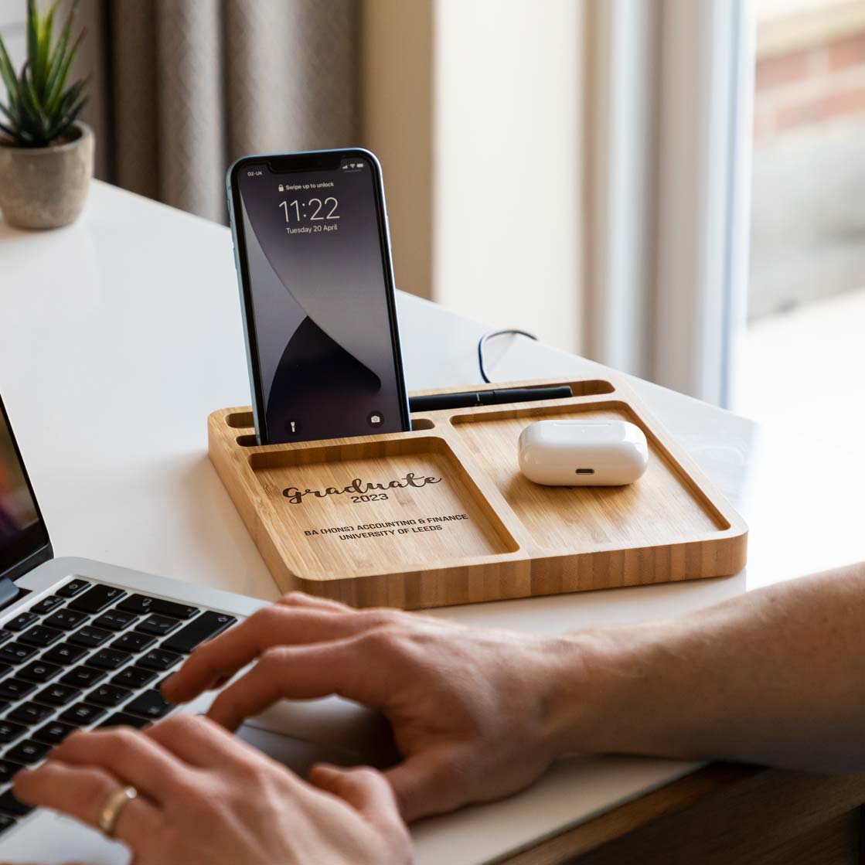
Edge to edge, the smartphone seen at 318,296 spans 7.1cm.
Measured in 3D, the distance from the black cable seen at 491,336 to the white earbud charging case seen at 583,451 is 22.1cm.
End to end, the white earbud charging case seen at 583,451 spans about 5.8cm.
